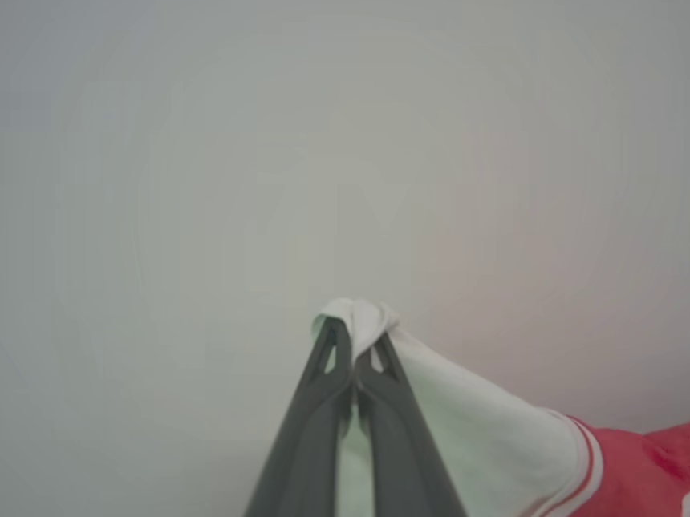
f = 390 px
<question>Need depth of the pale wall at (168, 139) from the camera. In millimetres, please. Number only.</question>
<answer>158</answer>
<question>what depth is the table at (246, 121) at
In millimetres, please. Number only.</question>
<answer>Table not found.</answer>
